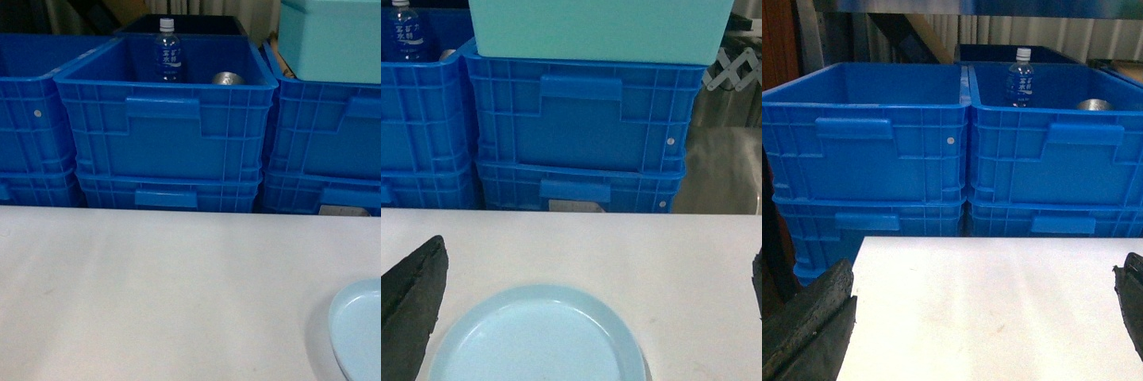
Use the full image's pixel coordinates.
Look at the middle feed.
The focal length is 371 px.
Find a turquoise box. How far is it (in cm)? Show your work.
Position in the image: (596, 11)
Endpoints: (470, 8), (728, 18)
Apparent span = √((728 − 470)² + (18 − 8)²) = 258 px
True span ≈ 30.4 cm
Depth = focal length × true span / apparent span = 371 × 30.4 / 258 = 43.7 cm
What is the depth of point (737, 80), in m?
1.396
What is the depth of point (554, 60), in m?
0.466
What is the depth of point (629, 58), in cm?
46.0
